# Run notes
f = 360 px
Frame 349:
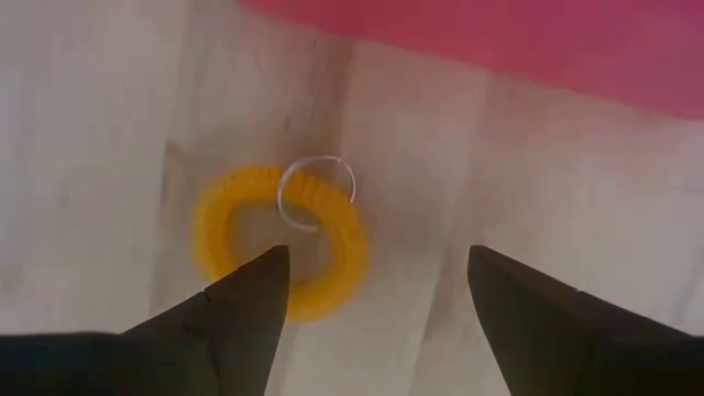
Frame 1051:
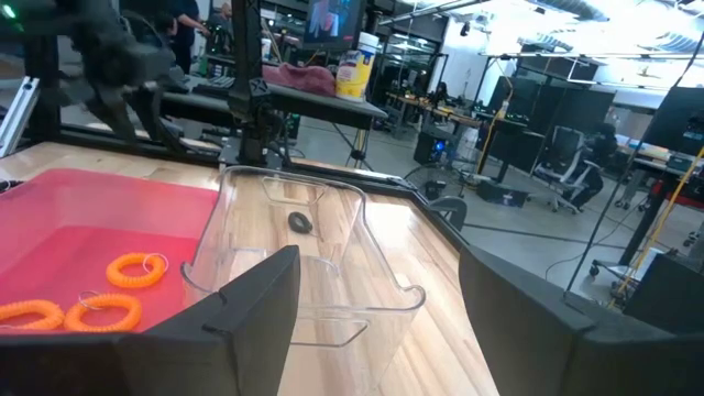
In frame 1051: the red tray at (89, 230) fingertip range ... 17 inches
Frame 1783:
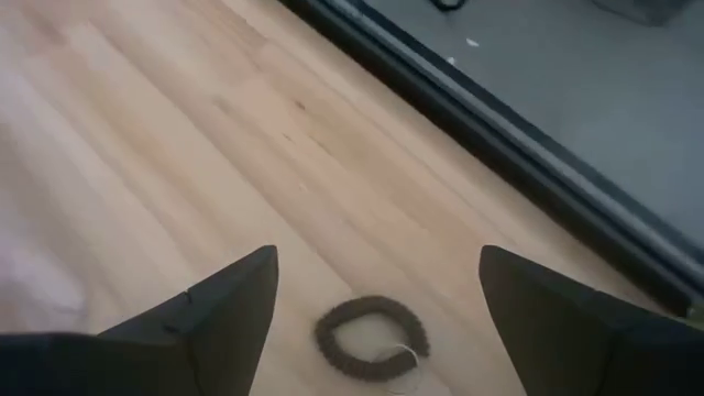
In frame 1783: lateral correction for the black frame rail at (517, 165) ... right
